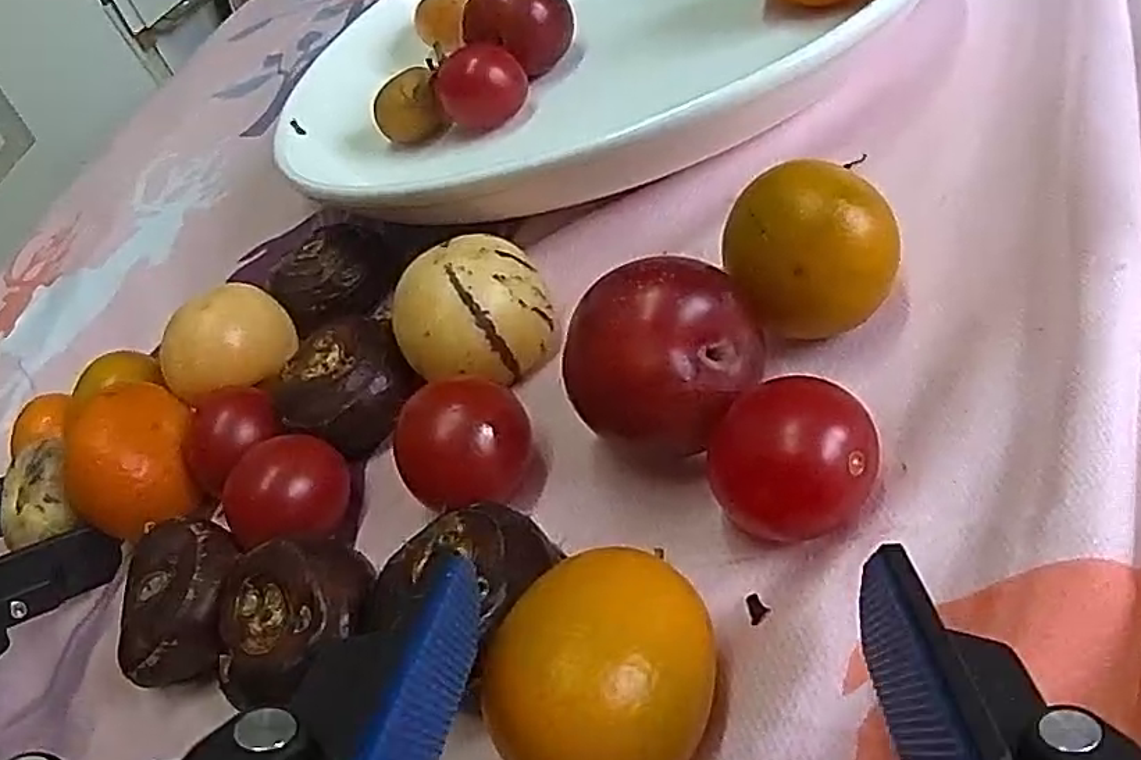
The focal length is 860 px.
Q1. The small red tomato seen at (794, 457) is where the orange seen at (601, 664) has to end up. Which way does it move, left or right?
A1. right

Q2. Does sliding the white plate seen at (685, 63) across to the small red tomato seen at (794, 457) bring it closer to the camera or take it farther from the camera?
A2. closer

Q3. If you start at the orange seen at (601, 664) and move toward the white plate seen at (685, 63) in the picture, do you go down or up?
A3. up

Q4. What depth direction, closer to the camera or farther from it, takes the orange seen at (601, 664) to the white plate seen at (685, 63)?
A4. farther

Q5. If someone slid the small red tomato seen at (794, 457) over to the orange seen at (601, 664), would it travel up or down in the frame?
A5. down

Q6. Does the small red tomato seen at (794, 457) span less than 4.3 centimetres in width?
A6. yes

